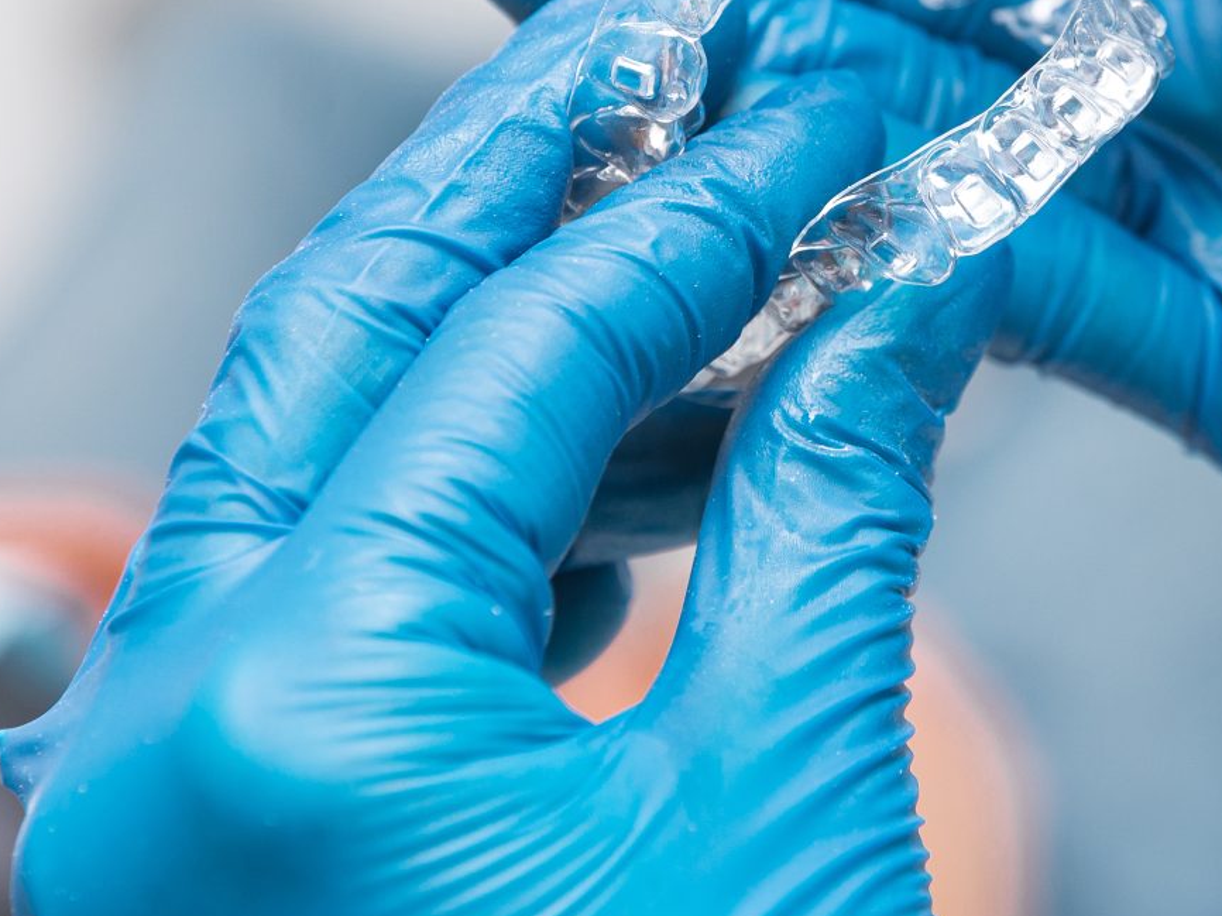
The clear dental aligner near (974, 165) has a depth from the camera of 28.0cm.
